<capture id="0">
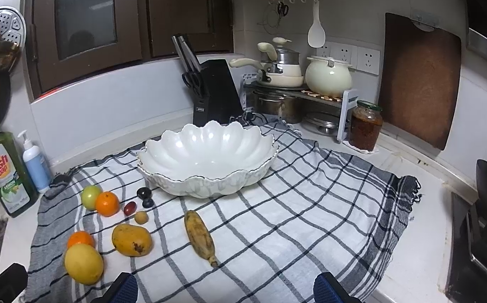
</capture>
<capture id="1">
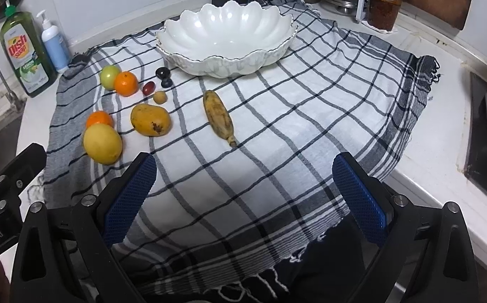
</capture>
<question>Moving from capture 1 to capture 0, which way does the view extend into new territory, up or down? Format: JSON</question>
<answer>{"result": "up"}</answer>
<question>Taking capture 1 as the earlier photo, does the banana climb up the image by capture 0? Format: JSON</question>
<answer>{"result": "no"}</answer>
